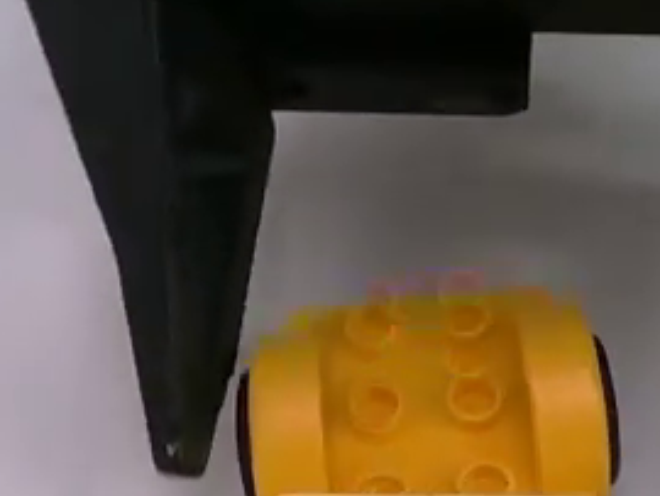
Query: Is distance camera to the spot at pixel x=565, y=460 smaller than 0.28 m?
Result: Yes
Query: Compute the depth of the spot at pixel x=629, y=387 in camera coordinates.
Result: 0.176 m
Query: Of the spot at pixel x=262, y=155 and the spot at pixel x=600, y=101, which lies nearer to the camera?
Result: The spot at pixel x=262, y=155
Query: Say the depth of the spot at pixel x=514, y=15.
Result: 0.161 m
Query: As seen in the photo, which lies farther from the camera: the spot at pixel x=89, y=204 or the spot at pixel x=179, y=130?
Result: The spot at pixel x=89, y=204
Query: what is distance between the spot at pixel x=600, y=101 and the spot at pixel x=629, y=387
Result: 0.076 m
